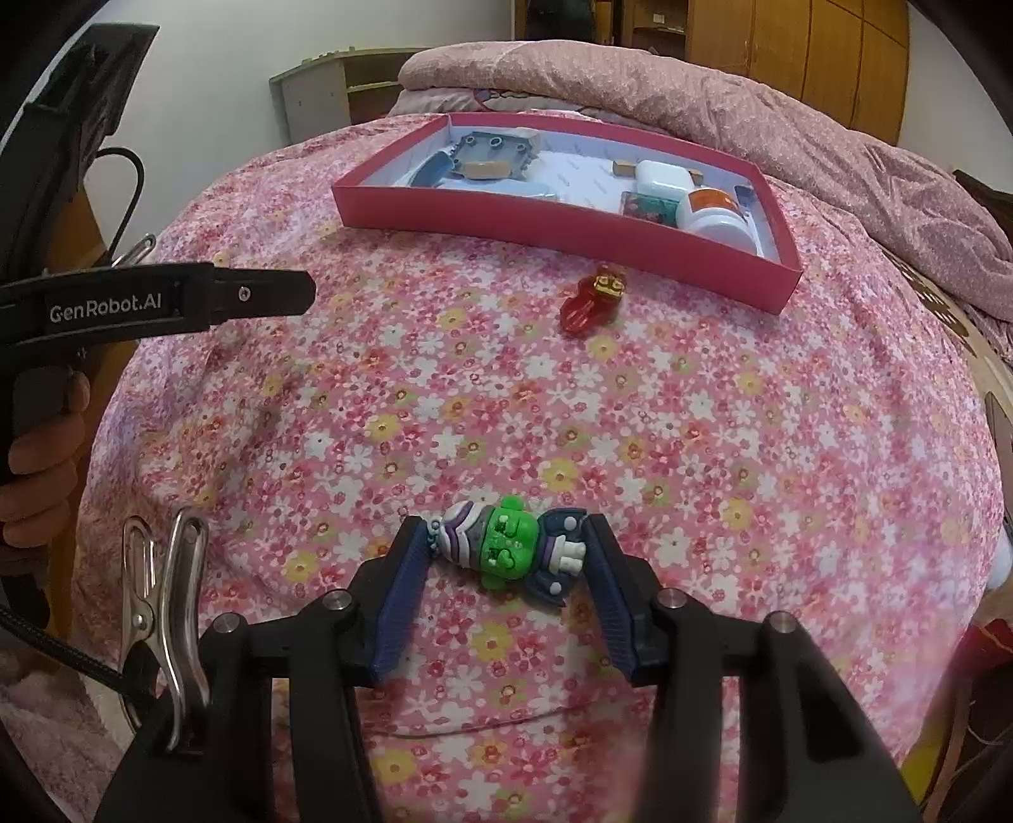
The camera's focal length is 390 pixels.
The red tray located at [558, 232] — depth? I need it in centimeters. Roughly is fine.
18 cm
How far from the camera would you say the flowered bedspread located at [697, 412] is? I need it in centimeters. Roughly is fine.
14 cm
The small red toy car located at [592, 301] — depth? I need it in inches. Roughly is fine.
6 in
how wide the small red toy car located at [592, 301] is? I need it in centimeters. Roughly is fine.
2 cm
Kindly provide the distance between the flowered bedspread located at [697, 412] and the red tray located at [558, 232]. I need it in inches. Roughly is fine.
4 in
